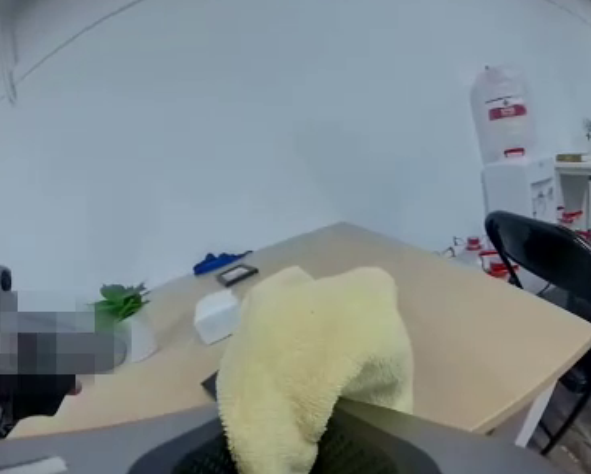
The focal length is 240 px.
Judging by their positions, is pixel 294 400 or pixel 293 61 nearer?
pixel 294 400

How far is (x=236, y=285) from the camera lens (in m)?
0.687

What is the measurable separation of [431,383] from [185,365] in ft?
1.212

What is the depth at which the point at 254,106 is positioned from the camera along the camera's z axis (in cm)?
98.8

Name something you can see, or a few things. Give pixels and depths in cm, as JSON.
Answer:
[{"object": "cloth", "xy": [307, 343], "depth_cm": 7.7}]

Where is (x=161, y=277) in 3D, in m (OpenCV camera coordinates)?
(-0.632, 0.173, 1.042)

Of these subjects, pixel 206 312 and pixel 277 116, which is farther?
pixel 277 116

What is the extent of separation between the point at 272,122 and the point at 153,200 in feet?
2.000

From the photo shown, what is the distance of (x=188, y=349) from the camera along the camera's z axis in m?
0.403

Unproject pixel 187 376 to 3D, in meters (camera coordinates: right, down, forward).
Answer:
(-0.172, 0.214, 0.319)

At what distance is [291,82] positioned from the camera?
3.244ft

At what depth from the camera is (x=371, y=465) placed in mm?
52

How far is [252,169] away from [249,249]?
13.74 inches

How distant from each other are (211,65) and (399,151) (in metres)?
0.911

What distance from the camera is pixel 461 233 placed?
3.814 ft

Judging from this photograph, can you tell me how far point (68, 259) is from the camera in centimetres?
96.1

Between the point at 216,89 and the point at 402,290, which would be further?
the point at 216,89

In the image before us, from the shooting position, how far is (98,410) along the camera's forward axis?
0.273 metres
